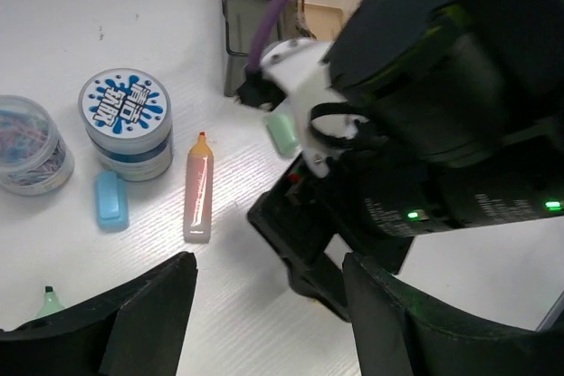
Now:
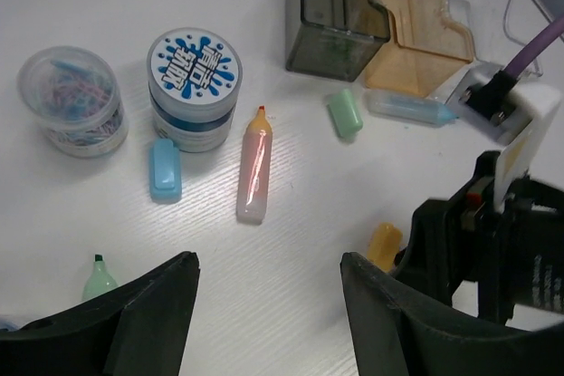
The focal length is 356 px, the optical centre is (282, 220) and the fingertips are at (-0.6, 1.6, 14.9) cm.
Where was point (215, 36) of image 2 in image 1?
[143, 74]
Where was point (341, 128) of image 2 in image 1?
[280, 145]
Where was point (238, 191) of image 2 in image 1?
[184, 213]
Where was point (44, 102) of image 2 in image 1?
out of view
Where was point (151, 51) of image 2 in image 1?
[82, 93]
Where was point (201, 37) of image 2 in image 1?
[130, 76]
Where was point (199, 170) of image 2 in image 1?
[146, 197]
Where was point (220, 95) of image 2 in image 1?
[150, 127]
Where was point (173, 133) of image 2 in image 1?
[114, 166]
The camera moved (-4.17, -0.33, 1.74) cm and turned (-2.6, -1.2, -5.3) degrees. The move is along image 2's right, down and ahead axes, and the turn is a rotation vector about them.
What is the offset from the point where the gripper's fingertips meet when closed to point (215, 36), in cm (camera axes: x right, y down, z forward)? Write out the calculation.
Same point in image 1: (143, 74)
Lens distortion: small
Without the rotation = (143, 74) rotated by (2.6, 1.2, 5.3) degrees = (164, 44)
Disparity in x = 164 - 215 = -51 px
Pixels from centre = 164 - 282 = -118 px
Depth = (focal length × move right - pixels from centre × move ahead) / disparity = (356 × (-4.17) - (-118) × 1.74) / (-51) = (-1484.52 - (-205.32)) / (-51) = -1279.2 / (-51) = 25.1 cm
Right of the camera = (x - centre x) × depth / focal length = (215 - 282) × 25.1 / 356 = -4.7 cm
Down from the camera = (y - centre y) × depth / focal length = (36 - 220) × 25.1 / 356 = -13.0 cm
From the fingertips = (right, down, depth) - fingertips = (-4.7, -13.0, 25.1) - (-0.6, 1.6, 14.9) = (-4.1, -14.6, 10.2) cm
Between the fingers? no
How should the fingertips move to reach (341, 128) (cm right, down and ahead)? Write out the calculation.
Same point in image 1: (280, 145)
Lens distortion: small
Without the rotation = (280, 145) rotated by (2.6, 1.2, 5.3) degrees = (295, 128)
Disparity in x = 295 - 341 = -46 px
Pixels from centre = 295 - 282 = 13 px
Depth = (focal length × move right - pixels from centre × move ahead) / disparity = (356 × (-4.17) - 13 × 1.74) / (-46) = (-1484.52 - 22.62) / (-46) = -1507.14 / (-46) = 32.8 cm
Right of the camera = (x - centre x) × depth / focal length = (341 - 282) × 32.8 / 356 = 5.4 cm
Down from the camera = (y - centre y) × depth / focal length = (128 - 220) × 32.8 / 356 = -8.5 cm
From the fingertips = (right, down, depth) - fingertips = (5.4, -8.5, 32.8) - (-0.6, 1.6, 14.9) = (6.0, -10.1, 17.9) cm
Between the fingers? no
